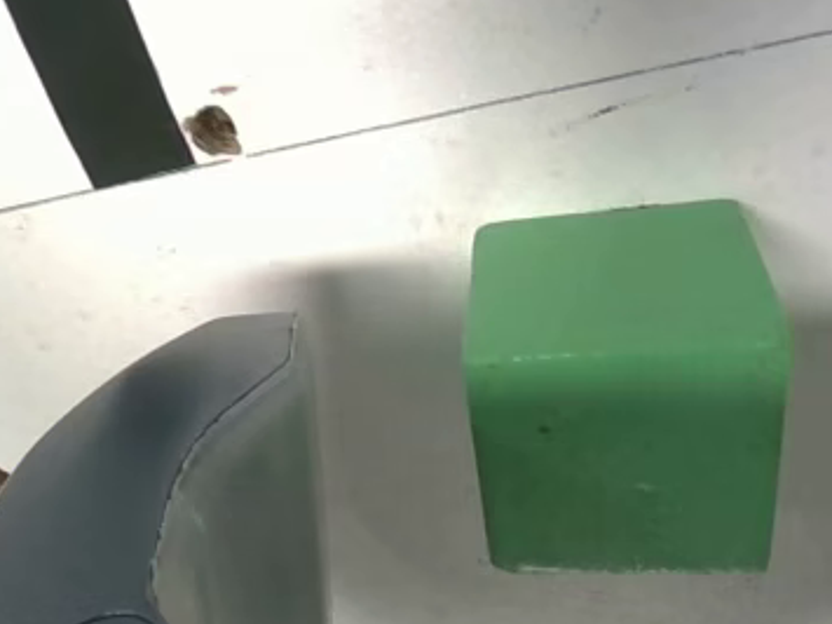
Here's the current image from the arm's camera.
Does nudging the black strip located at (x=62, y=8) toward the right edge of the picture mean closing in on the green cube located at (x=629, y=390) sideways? yes
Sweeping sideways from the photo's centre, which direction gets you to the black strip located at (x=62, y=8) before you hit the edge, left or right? left
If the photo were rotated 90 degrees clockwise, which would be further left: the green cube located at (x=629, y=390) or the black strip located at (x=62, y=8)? the green cube
